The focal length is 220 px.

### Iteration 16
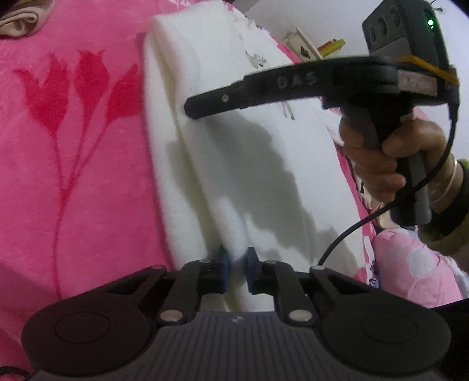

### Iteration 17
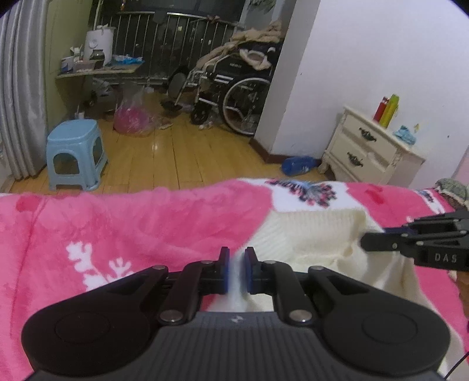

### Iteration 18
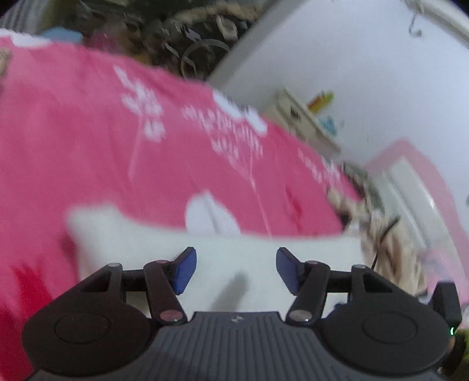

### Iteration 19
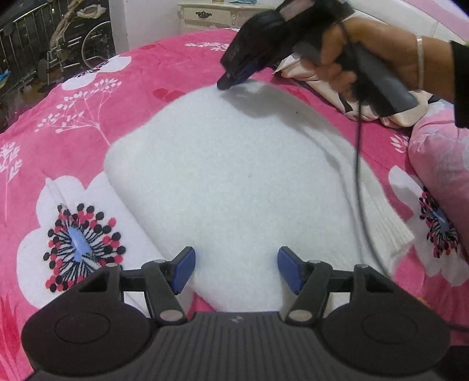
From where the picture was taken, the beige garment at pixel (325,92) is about 35.6 centimeters away.
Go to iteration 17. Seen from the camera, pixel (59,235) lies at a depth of 16.3 centimeters.
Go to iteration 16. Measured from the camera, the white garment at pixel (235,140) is 17.6 centimeters away.
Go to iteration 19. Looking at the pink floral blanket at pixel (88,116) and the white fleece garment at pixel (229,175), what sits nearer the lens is the white fleece garment.
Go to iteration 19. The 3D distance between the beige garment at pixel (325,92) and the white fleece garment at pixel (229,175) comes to 31.5 centimeters.
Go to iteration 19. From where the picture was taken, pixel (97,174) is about 22.6 centimeters away.
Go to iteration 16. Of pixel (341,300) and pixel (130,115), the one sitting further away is pixel (130,115).
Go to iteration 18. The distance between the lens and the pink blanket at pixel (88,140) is 18.3 centimeters.
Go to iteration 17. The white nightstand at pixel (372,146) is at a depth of 106.5 centimeters.
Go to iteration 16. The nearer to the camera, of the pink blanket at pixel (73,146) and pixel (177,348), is pixel (177,348).
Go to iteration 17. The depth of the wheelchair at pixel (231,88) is 143.9 centimeters.
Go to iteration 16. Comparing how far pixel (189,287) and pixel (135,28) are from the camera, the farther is pixel (135,28).
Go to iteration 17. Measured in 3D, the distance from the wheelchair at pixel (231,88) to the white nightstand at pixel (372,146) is 104.4 centimeters.
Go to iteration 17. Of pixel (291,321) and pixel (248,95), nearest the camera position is pixel (291,321).
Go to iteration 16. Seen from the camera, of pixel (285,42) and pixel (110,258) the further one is pixel (285,42).
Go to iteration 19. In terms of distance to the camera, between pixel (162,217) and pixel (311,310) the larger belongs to pixel (162,217).
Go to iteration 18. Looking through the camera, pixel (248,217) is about 30.2 centimeters away.
